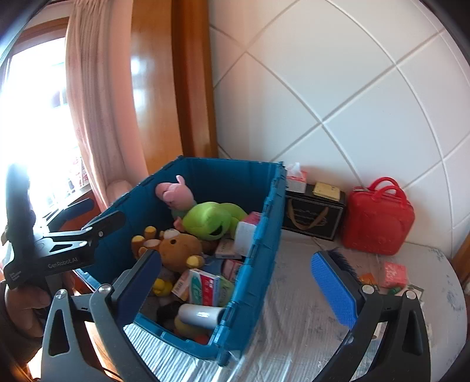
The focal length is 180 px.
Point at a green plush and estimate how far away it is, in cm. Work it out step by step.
Location: (208, 220)
Opposite edges: (212, 240), (215, 202)
Size in pixels = sqrt((215 - 212)**2 + (240 - 202)**2) = 38 px
Real size ~ 10.1 cm
Distance = focal length * real size / size in pixels = 180 * 10.1 / 38 = 47.8 cm
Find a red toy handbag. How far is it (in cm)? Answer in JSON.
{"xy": [379, 219], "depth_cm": 47.6}
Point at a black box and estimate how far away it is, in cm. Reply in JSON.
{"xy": [317, 217], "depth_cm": 63.8}
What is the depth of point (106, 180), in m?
1.17
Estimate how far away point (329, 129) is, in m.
0.58
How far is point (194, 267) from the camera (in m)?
0.37
